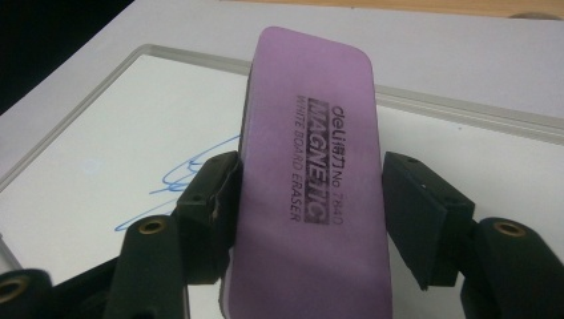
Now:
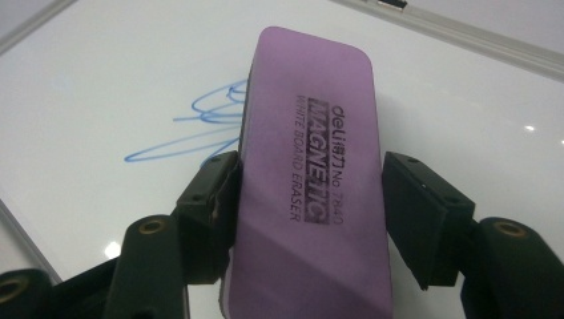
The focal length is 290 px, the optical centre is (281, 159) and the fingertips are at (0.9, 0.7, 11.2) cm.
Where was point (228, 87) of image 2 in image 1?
[189, 160]
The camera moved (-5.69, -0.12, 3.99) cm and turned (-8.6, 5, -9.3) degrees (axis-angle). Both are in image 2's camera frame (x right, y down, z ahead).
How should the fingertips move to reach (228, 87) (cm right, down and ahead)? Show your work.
Same point in image 1: (189, 160)
Lens distortion: small
Without the rotation = (189, 160) rotated by (8.6, -5, 9.3) degrees = (163, 98)
Shift in x = 163 − 228 = -65 px
Pixels from centre = 163 − 281 = -118 px
Depth = (focal length × move right − pixels from centre × move ahead) / shift = (290 × (-5.69) − (-118) × 3.99) / (-65) = (-1650.1 − (-470.82)) / (-65) = -1179.28 / (-65) = 18.1 cm
Right of the camera = (x − centre x) × depth / focal length = (228 − 281) × 18.1 / 290 = -3.3 cm
Down from the camera = (y − centre y) × depth / focal length = (87 − 159) × 18.1 / 290 = -4.5 cm
Offset = (right, down, depth) − fingertips = (-3.3, -4.5, 18.1) − (0.9, 0.7, 11.2) = (-4.2, -5.2, 6.9) cm
Is that point where the fingertips would close? no
